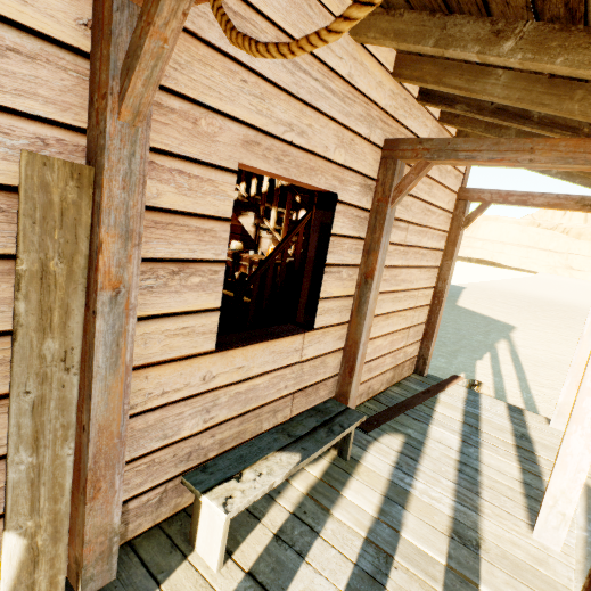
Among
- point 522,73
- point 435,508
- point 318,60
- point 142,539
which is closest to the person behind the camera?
point 142,539

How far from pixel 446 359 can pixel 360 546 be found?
6474 mm

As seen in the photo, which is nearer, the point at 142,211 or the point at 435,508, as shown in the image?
the point at 142,211

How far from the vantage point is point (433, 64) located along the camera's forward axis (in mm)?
2860

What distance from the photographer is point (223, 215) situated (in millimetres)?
2067

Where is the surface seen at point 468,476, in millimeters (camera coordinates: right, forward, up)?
(1556, 3299, -1632)

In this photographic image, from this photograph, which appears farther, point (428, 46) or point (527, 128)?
point (527, 128)

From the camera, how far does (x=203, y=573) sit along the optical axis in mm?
2000

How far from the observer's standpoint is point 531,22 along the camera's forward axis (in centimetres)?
189

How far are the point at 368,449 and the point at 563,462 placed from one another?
1.50 metres

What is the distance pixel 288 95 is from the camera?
2.22 metres

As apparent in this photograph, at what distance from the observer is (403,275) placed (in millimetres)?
4378

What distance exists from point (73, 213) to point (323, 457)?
2756 millimetres

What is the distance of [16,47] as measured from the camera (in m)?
1.21

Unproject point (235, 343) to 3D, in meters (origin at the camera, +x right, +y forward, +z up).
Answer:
(-0.41, 2.46, -0.32)

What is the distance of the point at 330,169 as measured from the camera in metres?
2.74

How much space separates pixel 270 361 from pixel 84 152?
5.94 feet

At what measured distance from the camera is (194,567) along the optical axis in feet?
6.64

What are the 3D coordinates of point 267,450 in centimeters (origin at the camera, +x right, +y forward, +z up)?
(-19, 246, -105)

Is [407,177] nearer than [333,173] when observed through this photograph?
No

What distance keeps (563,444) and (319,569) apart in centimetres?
186

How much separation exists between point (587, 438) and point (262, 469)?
218 cm

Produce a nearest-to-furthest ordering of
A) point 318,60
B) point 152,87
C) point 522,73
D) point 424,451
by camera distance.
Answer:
point 152,87 → point 318,60 → point 522,73 → point 424,451
